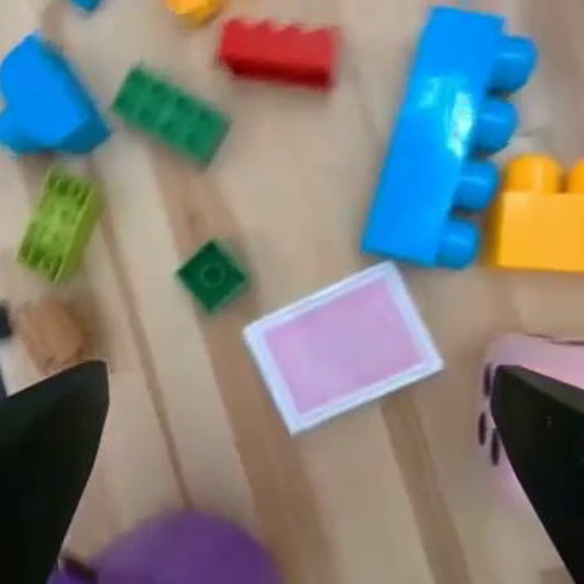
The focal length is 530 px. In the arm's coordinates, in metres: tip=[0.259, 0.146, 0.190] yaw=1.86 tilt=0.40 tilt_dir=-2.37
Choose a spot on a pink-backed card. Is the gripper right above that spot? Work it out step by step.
Pink-backed card: pixel (341, 347)
Spot straight below the gripper: (338, 327)
Offset right in the image ≈ 0.002 m
Offset up in the image ≈ -0.011 m
Image right, in the arm's axes = (cos(yaw), sin(yaw)) = (cos(1.86), sin(1.86)) = (-0.285, 0.958)
Image up, in the arm's axes = (-sin(yaw), cos(yaw)) = (-0.958, -0.285)
Move = offset right · image right + offset up · image up = 0.002 · (-0.285, 0.958) + (-0.011) · (-0.958, -0.285) = (0.010, 0.005) m
Goal = tip + move = (0.259, 0.146) + (0.010, 0.005) = (0.269, 0.151) m
Length of the move = √(0.010² + 0.005²) = 0.011 m
Lined up (within 0.02 m)? 0.011 < 0.02, so yes
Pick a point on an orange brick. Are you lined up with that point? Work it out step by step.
Orange brick: pixel (565, 229)
Spot straight below the gripper: (338, 327)
Offset right in the image ≈ 0.111 m
Offset up in the image ≈ 0.050 m
Image right, in the arm's axes = (cos(yaw), sin(yaw)) = (cos(1.86), sin(1.86)) = (-0.285, 0.958)
Image up, in the arm's axes = (-sin(yaw), cos(yaw)) = (-0.958, -0.285)
Move = offset right · image right + offset up · image up = 0.111 · (-0.285, 0.958) + 0.050 · (-0.958, -0.285) = (-0.080, 0.092) m
Goal = tip + move = (0.259, 0.146) + (-0.080, 0.092) = (0.179, 0.238) m
Length of the move = √((-0.080)² + 0.092²) = 0.122 m
Lined up (within 0.02 m)? 0.122 ≥ 0.02, so no
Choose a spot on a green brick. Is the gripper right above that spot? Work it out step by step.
Green brick: pixel (153, 104)
Spot straight below the gripper: (338, 327)
Offset right in the image ≈ -0.105 m
Offset up in the image ≈ 0.128 m
Image right, in the arm's axes = (cos(yaw), sin(yaw)) = (cos(1.86), sin(1.86)) = (-0.285, 0.958)
Image up, in the arm's axes = (-sin(yaw), cos(yaw)) = (-0.958, -0.285)
Move = offset right · image right + offset up · image up = -0.105 · (-0.285, 0.958) + 0.128 · (-0.958, -0.285) = (-0.093, -0.137) m
Goal = tip + move = (0.259, 0.146) + (-0.093, -0.137) = (0.166, 0.009) m
Length of the move = √((-0.093)² + (-0.137)²) = 0.166 m
Lined up (within 0.02 m)? 0.166 ≥ 0.02, so no
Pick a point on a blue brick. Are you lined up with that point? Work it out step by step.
Blue brick: pixel (474, 62)
Spot straight below the gripper: (338, 327)
Offset right in the image ≈ 0.068 m
Offset up in the image ≈ 0.134 m
Image right, in the arm's axes = (cos(yaw), sin(yaw)) = (cos(1.86), sin(1.86)) = (-0.285, 0.958)
Image up, in the arm's axes = (-sin(yaw), cos(yaw)) = (-0.958, -0.285)
Move = offset right · image right + offset up · image up = 0.068 · (-0.285, 0.958) + 0.134 · (-0.958, -0.285) = (-0.148, 0.027) m
Goal = tip + move = (0.259, 0.146) + (-0.148, 0.027) = (0.111, 0.173) m
Length of the move = √((-0.148)² + 0.027²) = 0.150 m
Lined up (within 0.02 m)? 0.150 ≥ 0.02, so no
